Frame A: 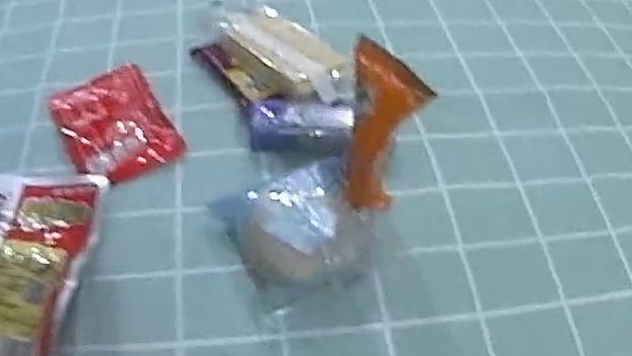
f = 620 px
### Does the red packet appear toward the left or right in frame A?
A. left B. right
A

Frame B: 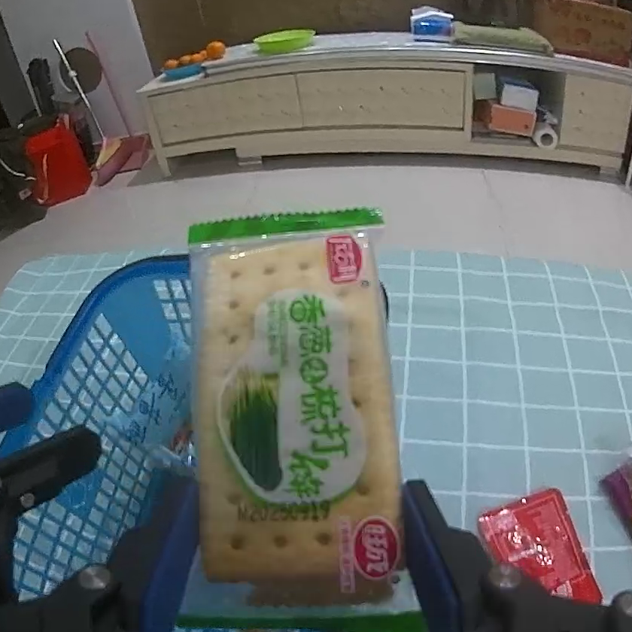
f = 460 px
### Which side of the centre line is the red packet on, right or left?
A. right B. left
A

